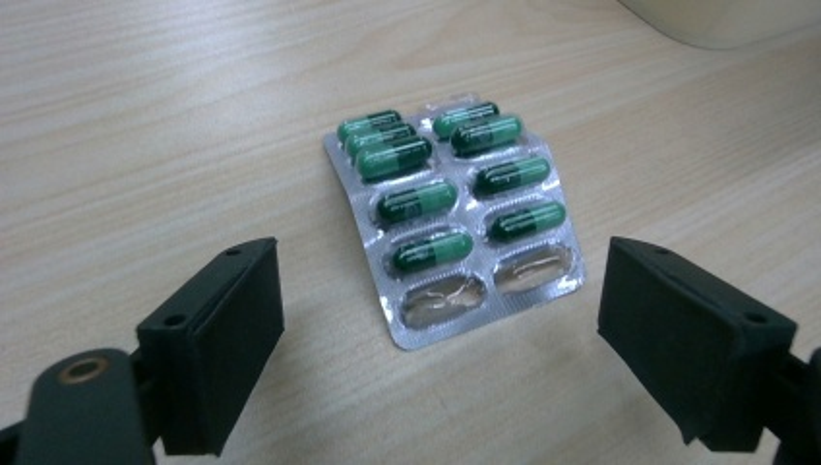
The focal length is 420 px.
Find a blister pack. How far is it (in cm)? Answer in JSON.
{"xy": [456, 212], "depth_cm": 11.1}
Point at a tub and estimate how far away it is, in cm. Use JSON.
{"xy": [715, 20], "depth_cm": 17.2}
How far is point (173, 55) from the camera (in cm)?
16.0
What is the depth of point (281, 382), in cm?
10.2
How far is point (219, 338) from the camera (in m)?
0.067
